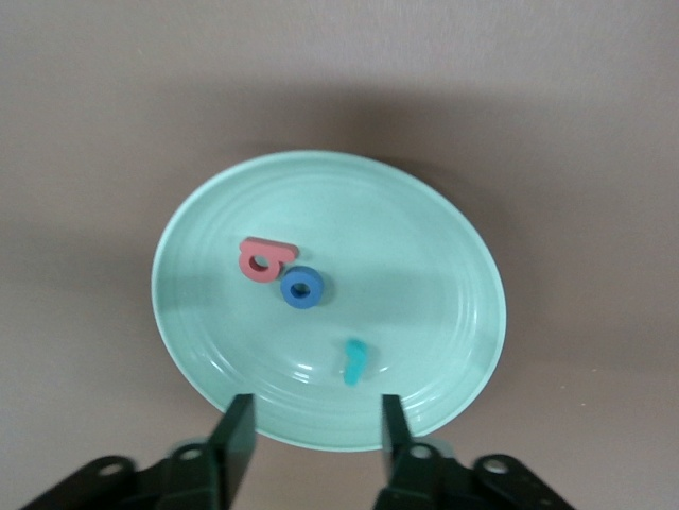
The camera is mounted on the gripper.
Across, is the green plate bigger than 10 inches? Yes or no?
no
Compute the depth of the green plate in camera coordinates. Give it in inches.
8.7 inches
